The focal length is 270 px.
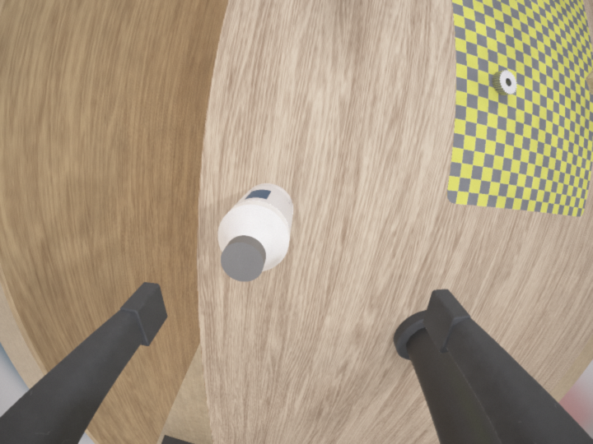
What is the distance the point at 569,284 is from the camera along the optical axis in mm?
335

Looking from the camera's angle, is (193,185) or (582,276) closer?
(582,276)

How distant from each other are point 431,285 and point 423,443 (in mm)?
578

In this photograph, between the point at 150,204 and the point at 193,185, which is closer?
the point at 150,204

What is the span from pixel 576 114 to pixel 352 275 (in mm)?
462

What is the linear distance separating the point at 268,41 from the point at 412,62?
161mm

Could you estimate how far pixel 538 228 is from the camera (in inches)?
11.83

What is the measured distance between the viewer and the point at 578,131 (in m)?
0.24

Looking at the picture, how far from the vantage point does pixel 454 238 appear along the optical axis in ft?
1.02

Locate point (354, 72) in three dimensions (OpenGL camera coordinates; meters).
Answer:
(0.062, 0.161, -0.253)

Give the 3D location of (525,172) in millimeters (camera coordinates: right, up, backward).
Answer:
(320, 70, -275)

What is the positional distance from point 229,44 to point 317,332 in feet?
1.27

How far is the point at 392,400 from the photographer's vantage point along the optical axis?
0.42 m

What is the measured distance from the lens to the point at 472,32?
0.22 meters

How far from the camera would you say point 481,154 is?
10.76 inches

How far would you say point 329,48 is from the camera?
245 mm

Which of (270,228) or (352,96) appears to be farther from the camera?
(352,96)
